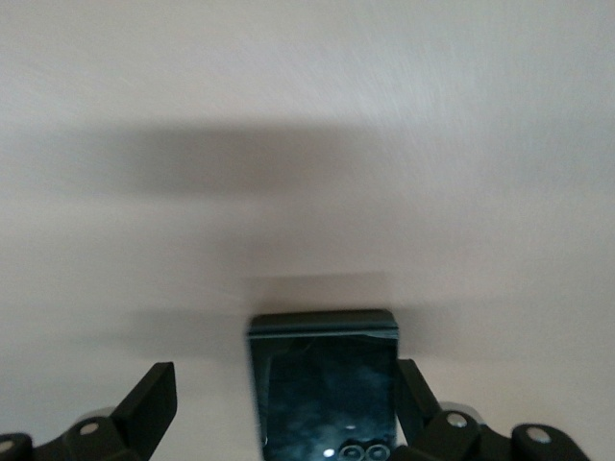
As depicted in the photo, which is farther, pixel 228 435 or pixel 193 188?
pixel 228 435

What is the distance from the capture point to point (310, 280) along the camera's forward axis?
18.0 centimetres

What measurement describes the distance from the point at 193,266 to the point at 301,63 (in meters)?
0.104

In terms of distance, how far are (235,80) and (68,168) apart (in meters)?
0.086

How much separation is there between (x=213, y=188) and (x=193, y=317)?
0.218 ft

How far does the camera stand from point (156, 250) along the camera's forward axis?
0.581 ft

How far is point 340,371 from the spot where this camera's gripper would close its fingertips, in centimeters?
2.9

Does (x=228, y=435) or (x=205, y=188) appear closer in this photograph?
(x=205, y=188)

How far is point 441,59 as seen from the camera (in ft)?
0.501

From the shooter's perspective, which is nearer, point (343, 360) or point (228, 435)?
point (343, 360)

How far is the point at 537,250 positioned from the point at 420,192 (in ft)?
0.209

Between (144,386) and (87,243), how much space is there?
0.084 metres

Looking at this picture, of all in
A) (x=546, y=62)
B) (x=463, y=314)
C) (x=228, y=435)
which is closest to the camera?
(x=546, y=62)

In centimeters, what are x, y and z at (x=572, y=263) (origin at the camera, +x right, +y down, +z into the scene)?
(12.5, 1.5, 17.5)

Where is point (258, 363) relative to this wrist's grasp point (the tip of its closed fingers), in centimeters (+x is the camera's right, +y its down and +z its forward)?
(-1.4, 0.3, 1.3)

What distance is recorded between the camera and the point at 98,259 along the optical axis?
0.179 meters

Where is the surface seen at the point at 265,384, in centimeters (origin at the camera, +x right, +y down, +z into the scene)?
(-2.1, 7.4, 17.9)

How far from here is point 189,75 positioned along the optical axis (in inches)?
6.14

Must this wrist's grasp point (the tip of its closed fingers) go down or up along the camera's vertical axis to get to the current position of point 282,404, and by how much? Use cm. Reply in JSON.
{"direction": "down", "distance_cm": 2.5}

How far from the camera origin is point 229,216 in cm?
17.2

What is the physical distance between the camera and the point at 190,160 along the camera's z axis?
166mm

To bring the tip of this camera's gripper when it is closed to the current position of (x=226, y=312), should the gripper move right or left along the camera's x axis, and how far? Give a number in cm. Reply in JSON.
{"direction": "left", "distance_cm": 3.1}

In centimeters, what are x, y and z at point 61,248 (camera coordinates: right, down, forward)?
(-11.9, 0.8, 17.7)

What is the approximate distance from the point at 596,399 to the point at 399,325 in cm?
11.5

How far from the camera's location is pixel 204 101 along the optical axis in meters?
0.159

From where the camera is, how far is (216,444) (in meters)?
0.207

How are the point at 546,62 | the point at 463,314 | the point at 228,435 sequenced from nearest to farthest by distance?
1. the point at 546,62
2. the point at 463,314
3. the point at 228,435
